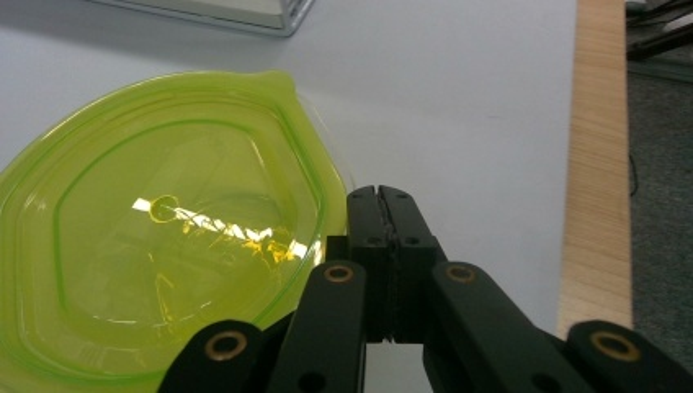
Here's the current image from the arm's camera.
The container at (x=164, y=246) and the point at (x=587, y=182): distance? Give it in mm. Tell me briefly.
About 215 millimetres.
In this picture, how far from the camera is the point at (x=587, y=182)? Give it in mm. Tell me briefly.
Somewhere near 191 millimetres.
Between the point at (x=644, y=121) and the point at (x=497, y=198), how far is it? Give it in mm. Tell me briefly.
Looks like 1272 millimetres.
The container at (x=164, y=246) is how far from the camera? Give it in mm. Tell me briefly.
Approximately 153 millimetres.
